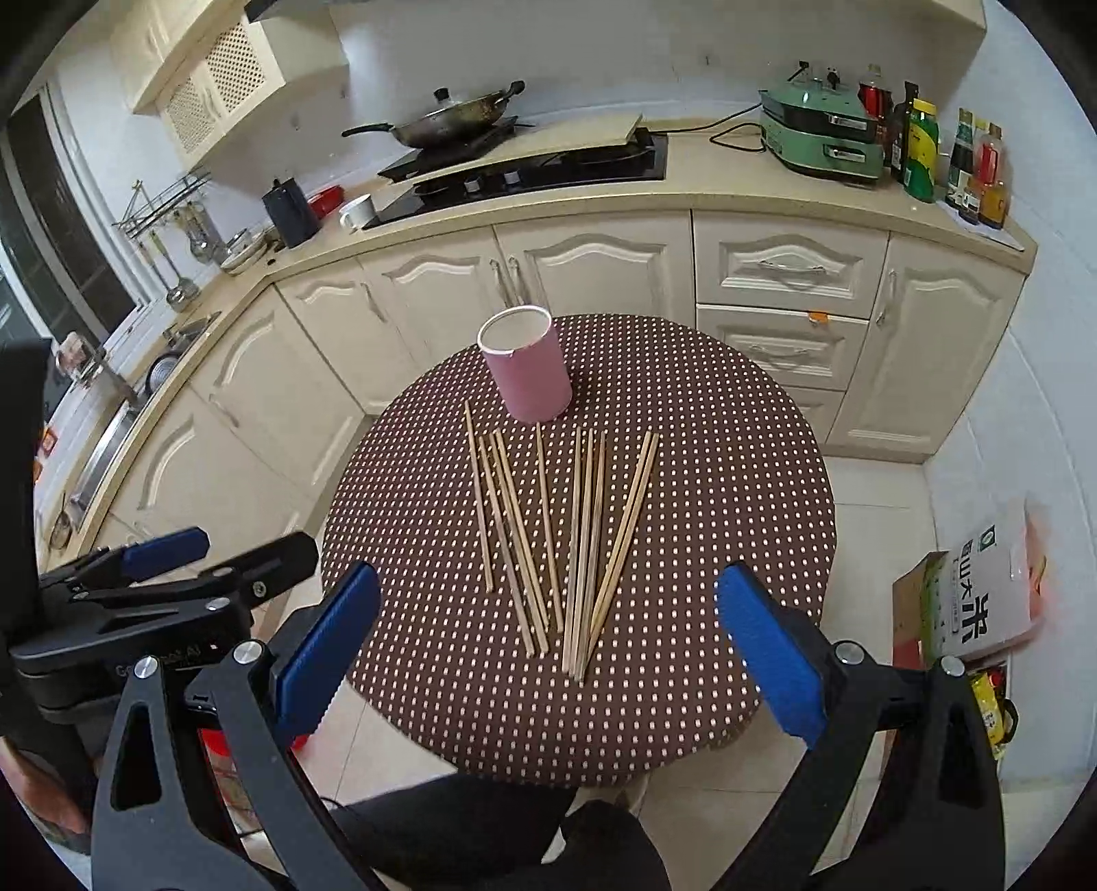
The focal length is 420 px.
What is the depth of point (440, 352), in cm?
116.0
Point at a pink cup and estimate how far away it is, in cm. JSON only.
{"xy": [539, 391], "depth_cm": 44.7}
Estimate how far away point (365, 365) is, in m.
1.309
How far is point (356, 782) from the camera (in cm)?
80.1
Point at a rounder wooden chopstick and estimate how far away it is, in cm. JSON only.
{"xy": [512, 580], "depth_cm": 36.8}
